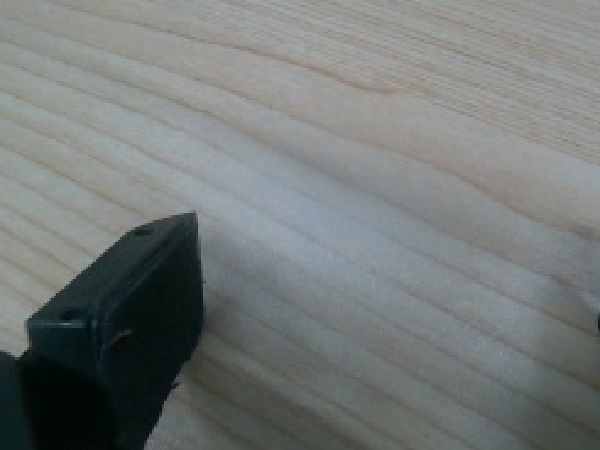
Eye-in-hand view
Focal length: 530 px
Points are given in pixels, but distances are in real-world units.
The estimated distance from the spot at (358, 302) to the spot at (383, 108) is 2.1 inches.
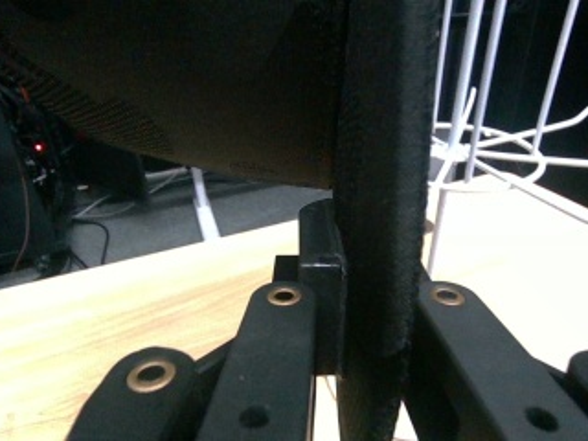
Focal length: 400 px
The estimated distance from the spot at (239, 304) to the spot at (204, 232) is 47.2 inches.
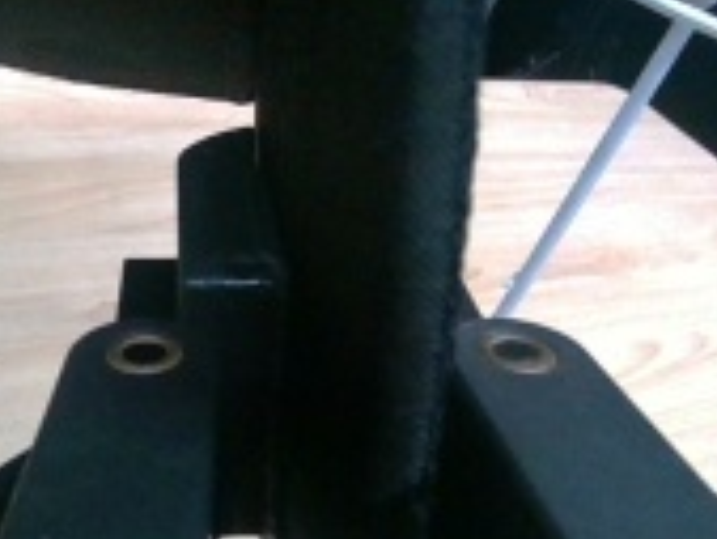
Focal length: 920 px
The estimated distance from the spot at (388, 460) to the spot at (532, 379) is 0.6 inches.
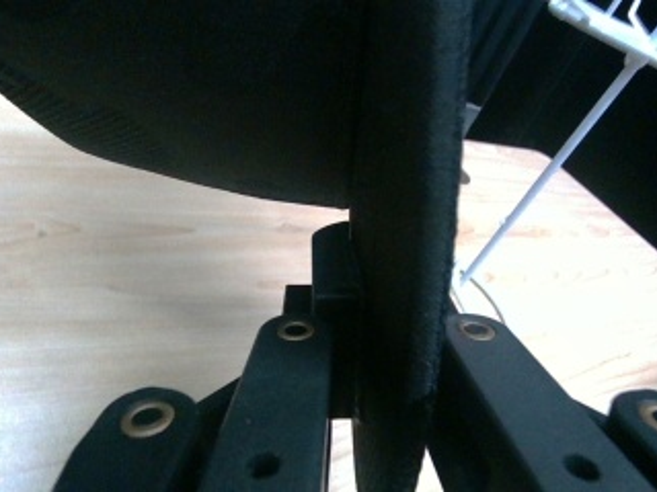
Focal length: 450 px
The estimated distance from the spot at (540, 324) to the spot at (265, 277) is 9.1 inches.
